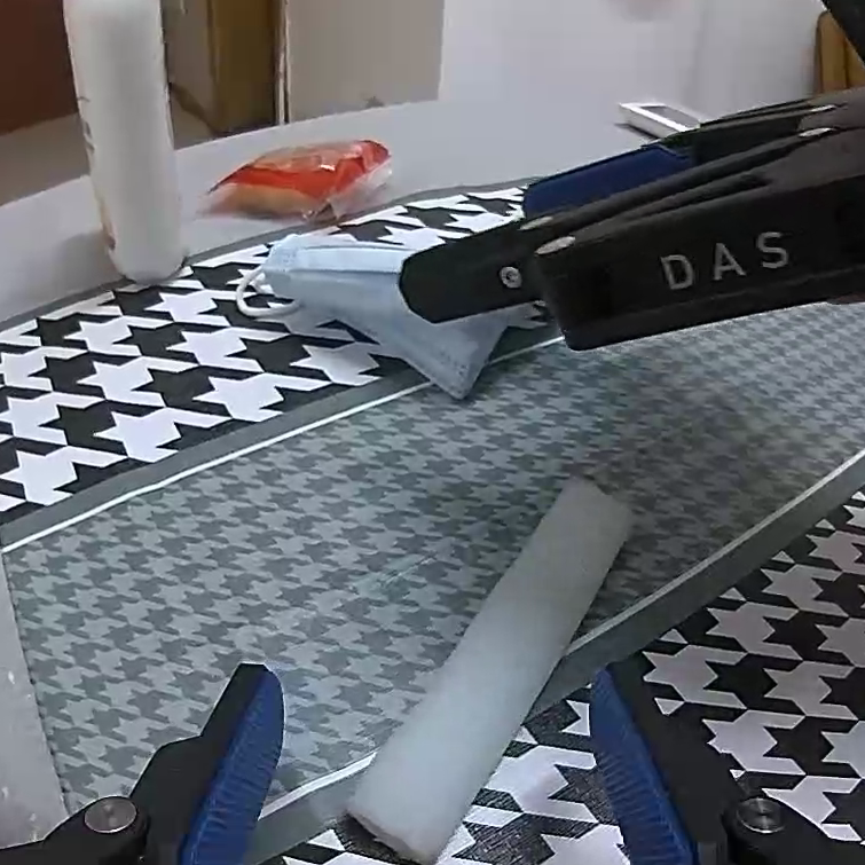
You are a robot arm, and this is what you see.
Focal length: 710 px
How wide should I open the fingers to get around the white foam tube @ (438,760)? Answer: approx. 22 millimeters
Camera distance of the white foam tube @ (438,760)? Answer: approx. 140 millimeters
